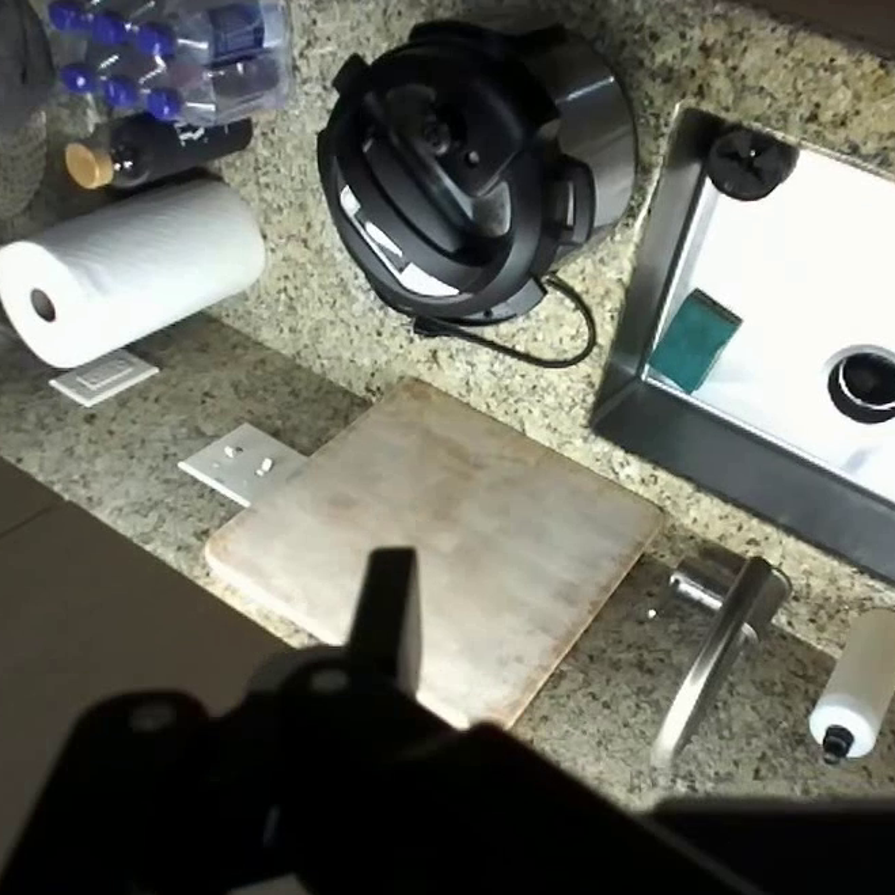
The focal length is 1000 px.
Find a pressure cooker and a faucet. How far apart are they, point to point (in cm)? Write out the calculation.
Pressure cooker: at (450, 171), depth ≈ 77.4 cm
Faucet: at (719, 659), depth ≈ 83.2 cm
Gap in the image plane ≈ 44.7 cm
Depth gap = 83.2 - 77.4 = 5.8 cm
Straight-line distance = sqrt(gap in the image plane^2 + depth gap^2) = sqrt(44.7^2 + 5.8^2) = 45.1 cm
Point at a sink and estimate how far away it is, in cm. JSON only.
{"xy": [759, 467], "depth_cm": 117.5}
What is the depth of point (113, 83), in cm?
103.3
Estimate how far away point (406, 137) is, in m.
0.782
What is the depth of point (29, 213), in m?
1.286
